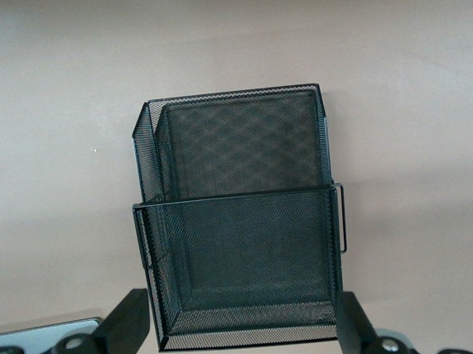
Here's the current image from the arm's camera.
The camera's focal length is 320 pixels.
1. Judging by the image, how wide do you think the basket is?
25.3 centimetres
2. Give an estimate of the overall length of the basket.
37.1 centimetres
3. In this picture, how far from the camera is the basket?
54.2 centimetres
